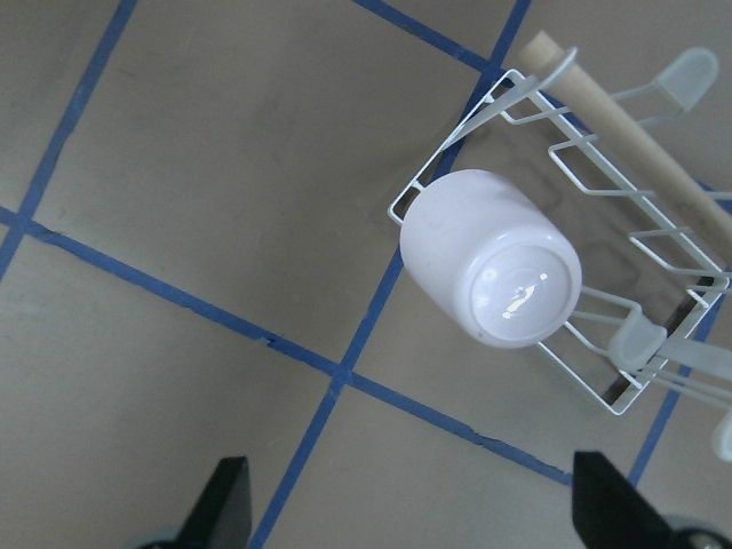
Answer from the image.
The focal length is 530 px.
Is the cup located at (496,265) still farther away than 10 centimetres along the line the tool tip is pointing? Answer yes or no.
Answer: No.
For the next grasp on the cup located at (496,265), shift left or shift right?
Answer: right
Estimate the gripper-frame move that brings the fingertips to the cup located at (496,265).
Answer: 4.1 centimetres right, 5.7 centimetres up, 6.3 centimetres forward.
